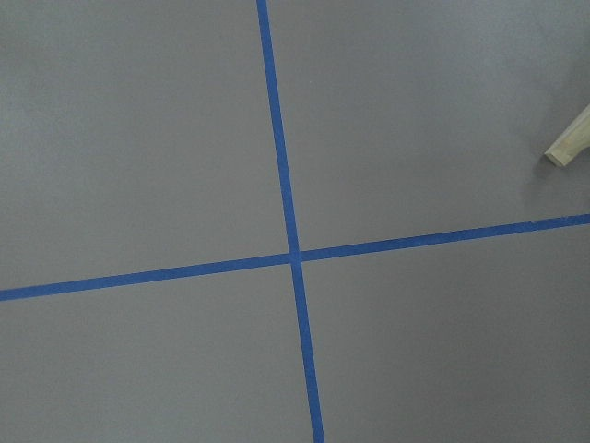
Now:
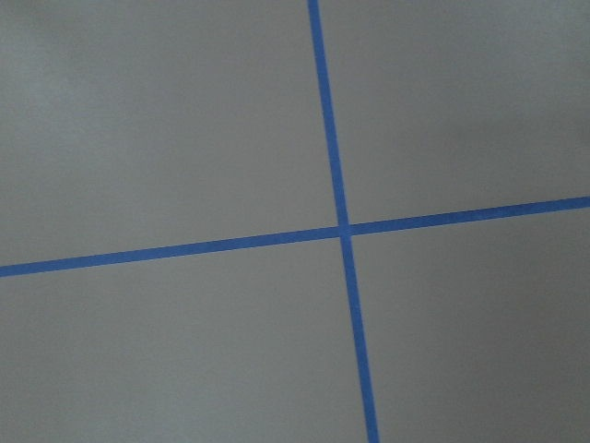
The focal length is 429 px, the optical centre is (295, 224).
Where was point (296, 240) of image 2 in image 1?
[249, 266]
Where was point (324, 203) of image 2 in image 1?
[275, 231]
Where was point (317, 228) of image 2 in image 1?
[269, 255]
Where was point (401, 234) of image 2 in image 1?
[348, 260]
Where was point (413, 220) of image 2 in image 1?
[358, 246]
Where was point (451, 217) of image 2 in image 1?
[393, 244]
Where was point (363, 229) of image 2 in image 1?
[312, 255]
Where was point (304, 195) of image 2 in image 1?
[257, 223]
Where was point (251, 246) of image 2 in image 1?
[205, 273]
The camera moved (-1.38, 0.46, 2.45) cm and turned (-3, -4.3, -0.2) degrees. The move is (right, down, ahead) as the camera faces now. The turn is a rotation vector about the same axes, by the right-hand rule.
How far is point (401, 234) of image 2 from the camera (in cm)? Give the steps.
Same point in image 1: (348, 260)
Lens distortion: small
Corrected for the turn = (348, 260) rotated by (3, 4.3, 0.2) degrees = (381, 238)
Shift in x = 381 - 401 = -20 px
Pixels from centre = 381 - 295 = 86 px
Depth = (focal length * move right - pixels from centre * move ahead) / shift = (429 * (-1.38) - 86 * 2.45) / (-20) = (-592.02 - 210.7) / (-20) = -802.72 / (-20) = 40.1 cm
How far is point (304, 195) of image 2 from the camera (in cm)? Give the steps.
Same point in image 1: (257, 223)
Lens distortion: small
Corrected for the turn = (257, 223) rotated by (3, 4.3, 0.2) degrees = (289, 200)
Shift in x = 289 - 304 = -15 px
Pixels from centre = 289 - 295 = -6 px
Depth = (focal length * move right - pixels from centre * move ahead) / shift = (429 * (-1.38) - (-6) * 2.45) / (-15) = (-592.02 - (-14.7)) / (-15) = -577.32 / (-15) = 38.5 cm
